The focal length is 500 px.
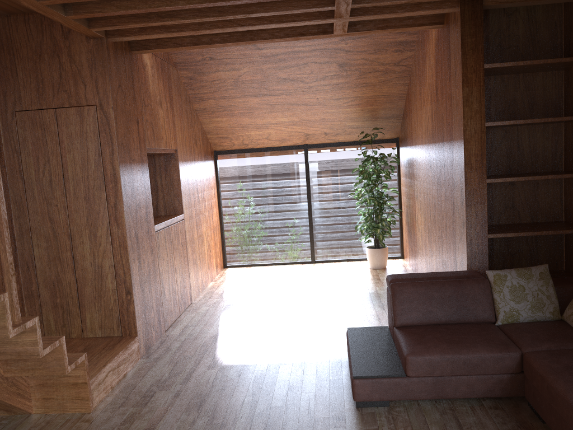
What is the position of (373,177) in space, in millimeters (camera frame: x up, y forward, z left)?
(484, 5906, -939)

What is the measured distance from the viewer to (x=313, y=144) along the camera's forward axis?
6.36 meters

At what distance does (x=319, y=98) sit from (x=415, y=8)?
90.8 inches

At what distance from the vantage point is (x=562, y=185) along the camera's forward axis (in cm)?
373

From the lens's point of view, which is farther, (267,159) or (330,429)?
(267,159)

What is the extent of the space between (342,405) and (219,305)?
93.0 inches

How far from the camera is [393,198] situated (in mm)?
5857

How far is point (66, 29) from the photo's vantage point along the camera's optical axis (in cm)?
340

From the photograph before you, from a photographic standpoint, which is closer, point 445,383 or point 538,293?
point 445,383

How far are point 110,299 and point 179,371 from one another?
75 centimetres

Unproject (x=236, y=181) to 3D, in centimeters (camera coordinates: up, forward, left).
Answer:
(47, 651, 76)

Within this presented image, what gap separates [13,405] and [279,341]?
1794 mm

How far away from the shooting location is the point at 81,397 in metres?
2.89

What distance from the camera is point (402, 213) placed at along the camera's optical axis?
21.0ft

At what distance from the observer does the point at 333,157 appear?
6390 mm

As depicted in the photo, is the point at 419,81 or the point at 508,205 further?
the point at 419,81

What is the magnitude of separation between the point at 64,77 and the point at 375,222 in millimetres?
3746

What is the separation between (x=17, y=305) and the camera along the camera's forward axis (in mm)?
2338

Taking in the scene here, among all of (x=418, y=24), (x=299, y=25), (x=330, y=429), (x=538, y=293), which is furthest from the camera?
(x=418, y=24)

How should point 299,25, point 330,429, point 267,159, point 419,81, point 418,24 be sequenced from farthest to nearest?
1. point 267,159
2. point 419,81
3. point 418,24
4. point 299,25
5. point 330,429

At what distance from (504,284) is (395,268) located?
9.47ft

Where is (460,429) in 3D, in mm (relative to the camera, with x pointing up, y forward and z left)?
(-1050, 2461, -822)

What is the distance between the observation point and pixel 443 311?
306cm
